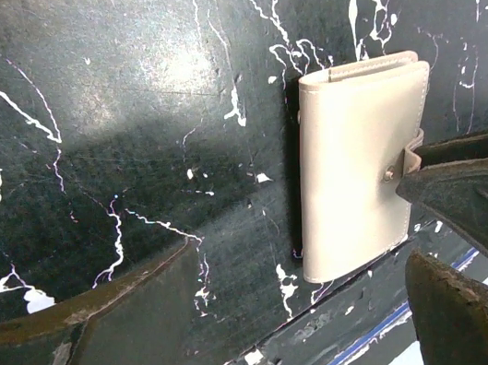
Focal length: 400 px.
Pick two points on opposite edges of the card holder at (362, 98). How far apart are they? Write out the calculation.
Actual span ≈ 10.8 cm
Edge pixels: (363, 61), (363, 264)
Apparent span = 264 − 61 = 203 px
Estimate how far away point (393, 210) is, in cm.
22.1
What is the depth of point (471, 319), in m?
0.091
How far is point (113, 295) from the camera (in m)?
0.095
